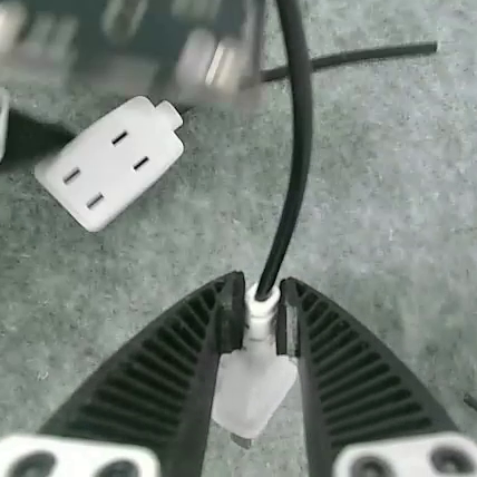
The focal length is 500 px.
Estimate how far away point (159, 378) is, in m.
0.090
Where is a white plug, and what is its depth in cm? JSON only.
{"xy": [115, 159], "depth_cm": 18.7}
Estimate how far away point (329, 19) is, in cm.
23.4
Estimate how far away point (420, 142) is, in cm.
24.0
